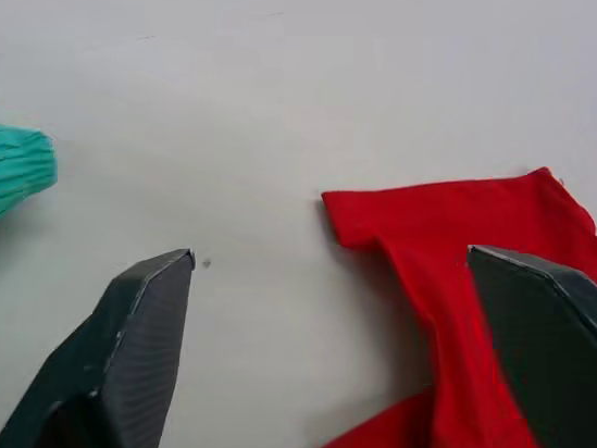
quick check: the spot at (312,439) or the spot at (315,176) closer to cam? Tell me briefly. It's the spot at (312,439).
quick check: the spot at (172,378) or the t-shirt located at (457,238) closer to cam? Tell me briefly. It's the spot at (172,378).
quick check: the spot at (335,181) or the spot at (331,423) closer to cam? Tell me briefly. It's the spot at (331,423).
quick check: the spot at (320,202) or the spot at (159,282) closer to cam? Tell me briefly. It's the spot at (159,282).
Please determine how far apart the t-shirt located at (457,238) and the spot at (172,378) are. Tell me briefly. Around 134 millimetres.
